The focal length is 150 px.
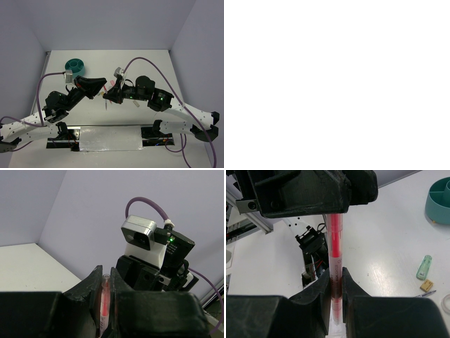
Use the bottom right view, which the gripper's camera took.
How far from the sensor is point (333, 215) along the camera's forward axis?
0.09 m

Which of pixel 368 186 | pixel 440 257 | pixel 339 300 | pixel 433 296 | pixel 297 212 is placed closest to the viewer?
pixel 368 186

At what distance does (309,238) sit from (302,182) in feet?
1.29

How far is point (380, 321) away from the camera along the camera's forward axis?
1.19 inches

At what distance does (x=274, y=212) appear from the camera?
10.6 cm

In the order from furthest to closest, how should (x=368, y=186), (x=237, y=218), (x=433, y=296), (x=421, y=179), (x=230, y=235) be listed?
1. (x=237, y=218)
2. (x=230, y=235)
3. (x=421, y=179)
4. (x=433, y=296)
5. (x=368, y=186)

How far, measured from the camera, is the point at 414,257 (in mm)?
474

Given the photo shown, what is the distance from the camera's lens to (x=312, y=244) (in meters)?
0.47

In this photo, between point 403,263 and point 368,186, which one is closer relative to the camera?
point 368,186

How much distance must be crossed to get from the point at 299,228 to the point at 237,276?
454 mm

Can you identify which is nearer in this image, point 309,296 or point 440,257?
point 309,296

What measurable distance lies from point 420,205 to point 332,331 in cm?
56.4

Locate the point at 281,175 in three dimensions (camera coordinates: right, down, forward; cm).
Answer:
(-3.3, -4.7, 8.6)

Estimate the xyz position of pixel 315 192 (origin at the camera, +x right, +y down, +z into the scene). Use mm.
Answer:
(-11, -31, 72)

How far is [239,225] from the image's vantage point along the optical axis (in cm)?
88.6

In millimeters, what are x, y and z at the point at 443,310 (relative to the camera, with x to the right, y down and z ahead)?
(288, 153, 382)

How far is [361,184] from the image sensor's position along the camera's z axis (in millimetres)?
68

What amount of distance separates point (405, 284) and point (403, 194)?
40.4cm

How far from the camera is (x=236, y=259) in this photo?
0.74 meters

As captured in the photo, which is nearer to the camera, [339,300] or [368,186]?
[368,186]

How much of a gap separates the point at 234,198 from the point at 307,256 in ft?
1.26

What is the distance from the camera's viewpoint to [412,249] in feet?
1.60

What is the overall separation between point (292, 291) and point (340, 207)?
547 mm
